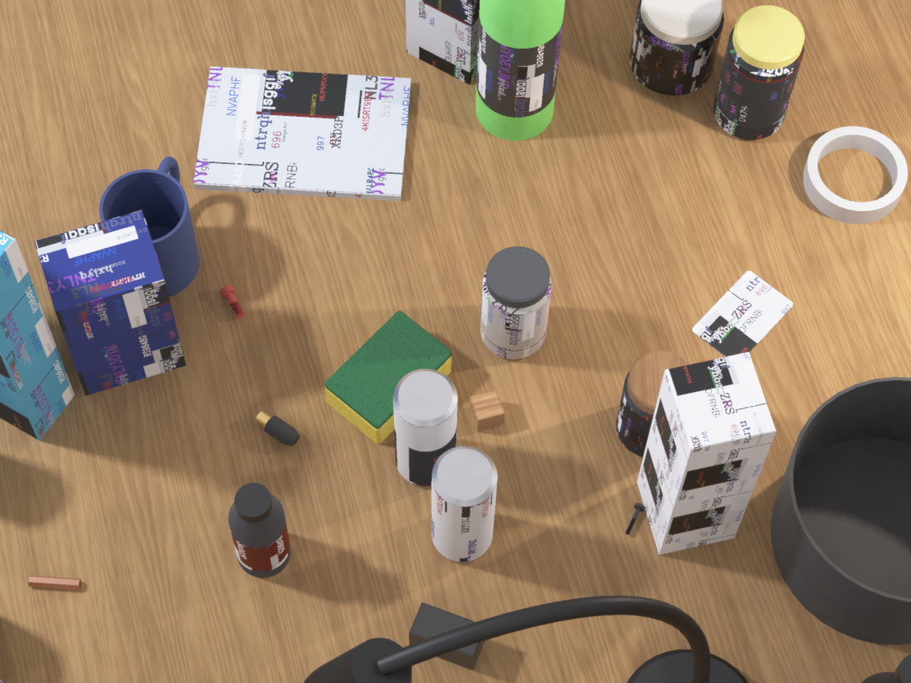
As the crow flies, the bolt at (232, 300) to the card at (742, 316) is 0.5 metres.
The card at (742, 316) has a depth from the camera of 1.8 metres.
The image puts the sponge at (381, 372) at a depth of 1.7 metres.
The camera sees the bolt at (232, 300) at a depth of 1.8 metres.
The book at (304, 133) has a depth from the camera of 1.8 metres.
